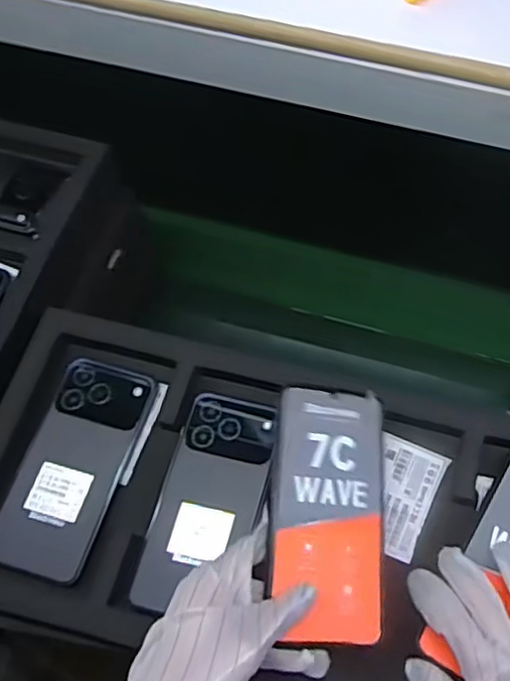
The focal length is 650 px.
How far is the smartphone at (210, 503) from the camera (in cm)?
48.1
